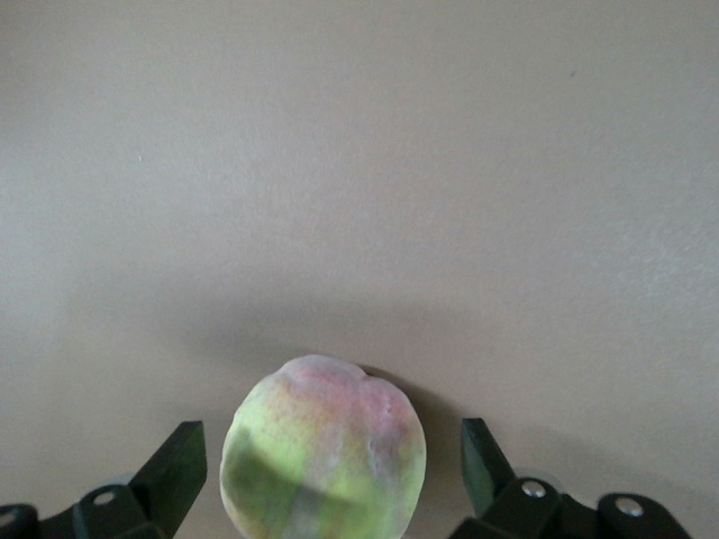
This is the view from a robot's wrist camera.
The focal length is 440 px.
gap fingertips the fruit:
2.4 cm
